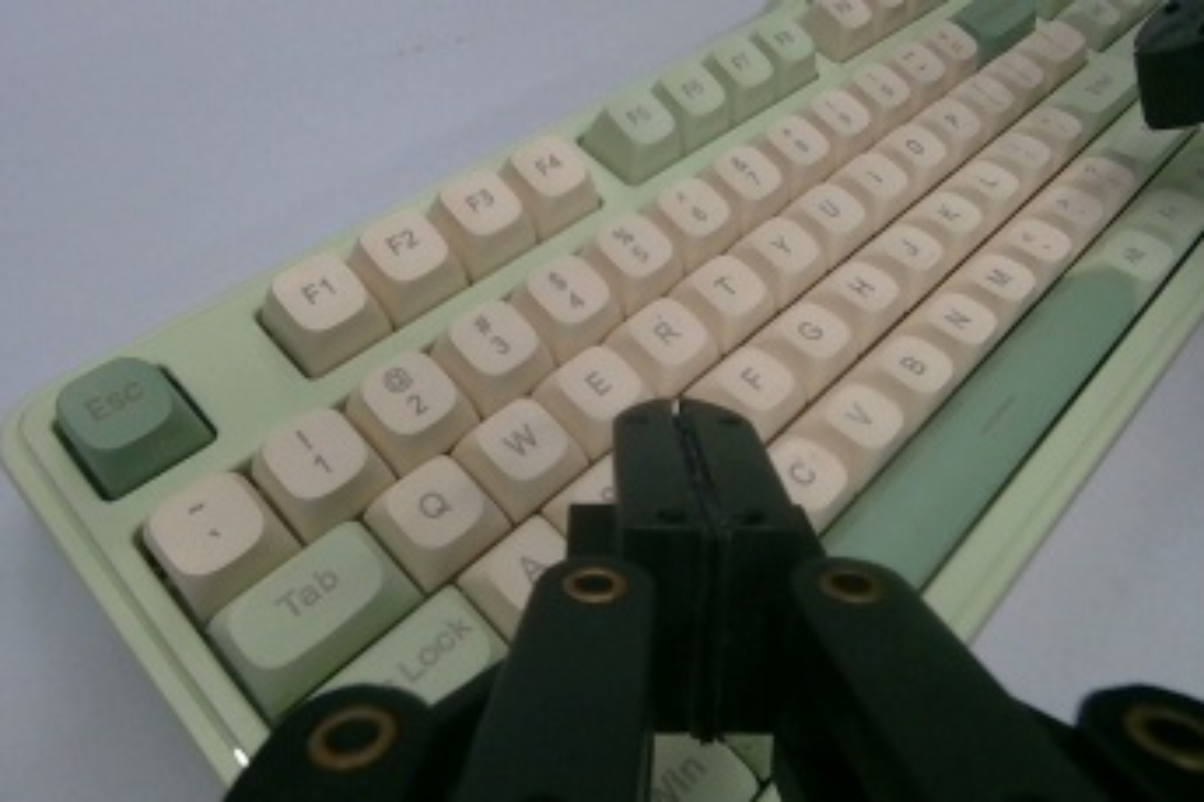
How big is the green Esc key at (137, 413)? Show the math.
Actual span ≈ 1.9 cm
Opposite edges: (74, 456), (176, 388)
Span in the image = √((176 − 74)² + (456 − 388)²) = 123 px
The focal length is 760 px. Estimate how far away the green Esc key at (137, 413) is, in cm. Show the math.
Depth = focal length × actual span / span in the image = 760 × 1.9 / 123 = 11.7 cm
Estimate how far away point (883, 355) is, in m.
0.152
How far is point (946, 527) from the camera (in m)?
0.135
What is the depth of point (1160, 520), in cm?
17.1
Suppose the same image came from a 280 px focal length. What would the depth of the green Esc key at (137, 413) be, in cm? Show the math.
Depth = focal length × actual span / span in the image = 280 × 1.9 / 123 = 4.3 cm
